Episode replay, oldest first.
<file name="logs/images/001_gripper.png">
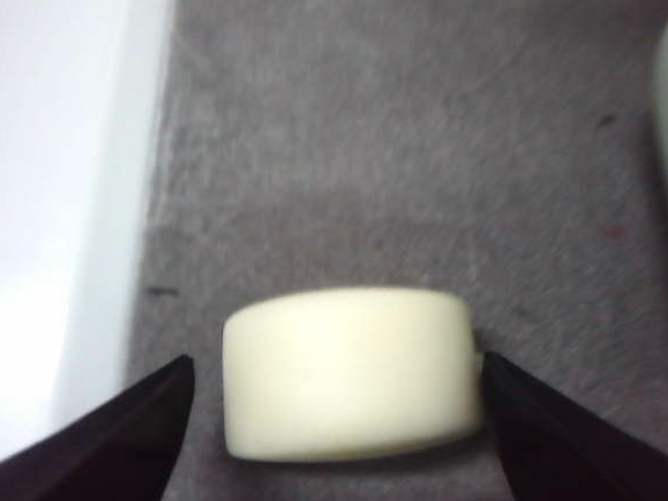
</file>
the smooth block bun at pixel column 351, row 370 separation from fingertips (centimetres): 1.5
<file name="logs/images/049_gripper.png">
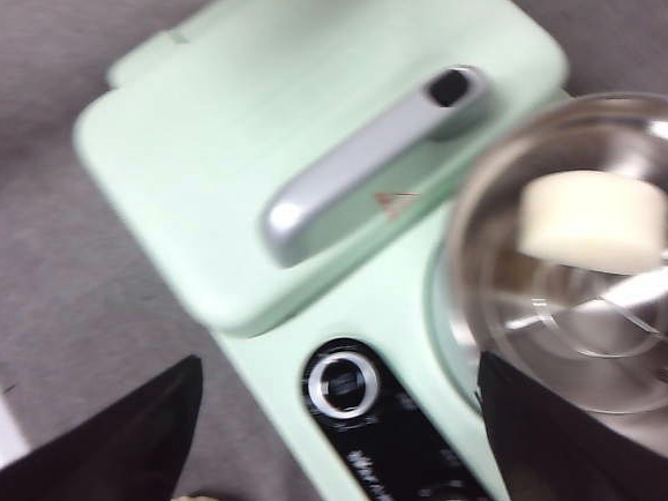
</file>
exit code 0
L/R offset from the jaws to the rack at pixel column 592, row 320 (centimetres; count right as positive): 12.1
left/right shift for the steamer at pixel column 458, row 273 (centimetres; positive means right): 4.8
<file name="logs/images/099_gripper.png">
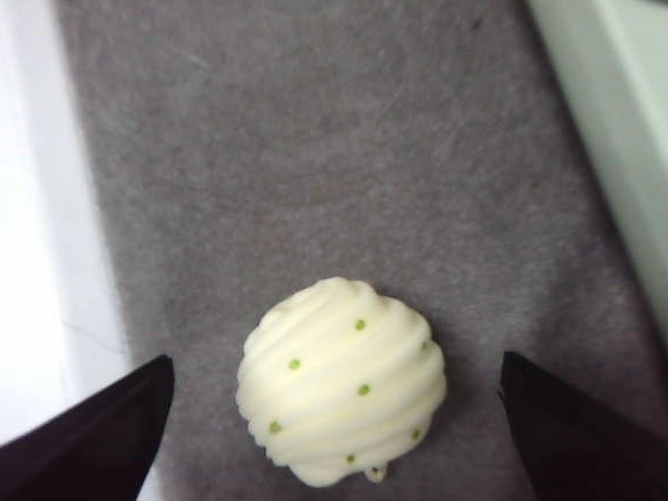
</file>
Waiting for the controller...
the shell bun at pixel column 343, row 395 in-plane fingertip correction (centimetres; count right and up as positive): 0.0, -1.0
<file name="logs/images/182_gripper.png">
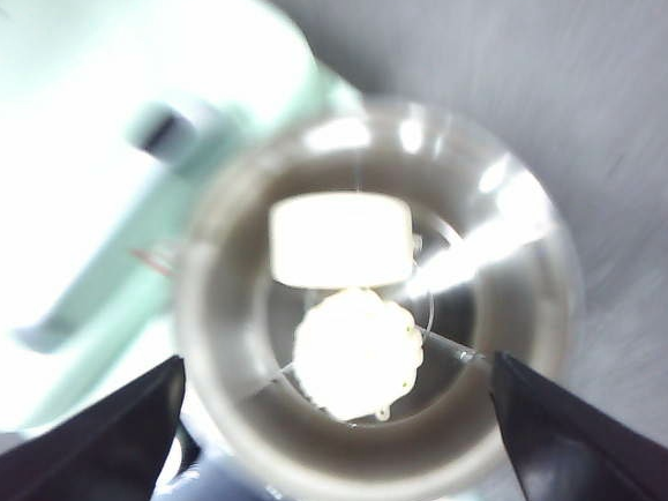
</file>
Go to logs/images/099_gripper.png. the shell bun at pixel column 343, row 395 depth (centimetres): 13.0
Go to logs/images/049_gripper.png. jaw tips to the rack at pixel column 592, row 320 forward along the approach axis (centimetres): 11.5
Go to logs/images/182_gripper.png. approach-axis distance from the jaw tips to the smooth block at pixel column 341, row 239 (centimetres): 9.6
